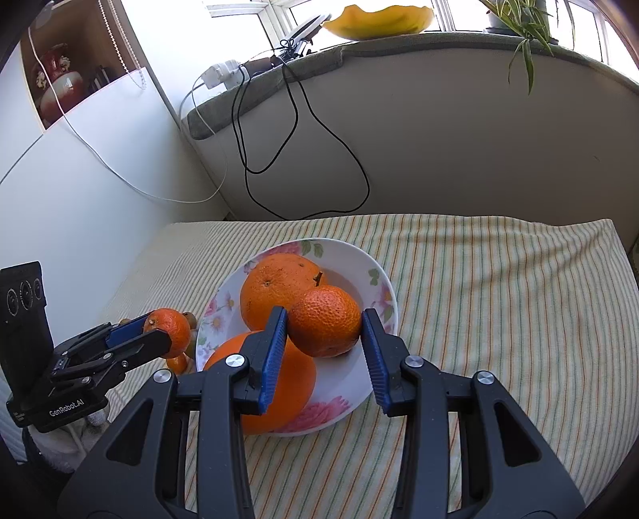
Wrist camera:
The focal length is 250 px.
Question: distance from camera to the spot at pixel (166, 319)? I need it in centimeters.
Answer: Estimated at 14.6 centimeters.

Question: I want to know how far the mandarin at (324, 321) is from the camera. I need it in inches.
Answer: Approximately 4.1 inches.

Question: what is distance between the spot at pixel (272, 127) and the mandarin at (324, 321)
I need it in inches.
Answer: Roughly 17.2 inches in a straight line.

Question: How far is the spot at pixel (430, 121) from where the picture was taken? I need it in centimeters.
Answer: The camera is 32.3 centimeters from the spot at pixel (430, 121).

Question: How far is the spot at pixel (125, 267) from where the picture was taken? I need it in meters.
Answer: Depth: 0.424 meters.

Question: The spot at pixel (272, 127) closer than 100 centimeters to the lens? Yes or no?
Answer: Yes

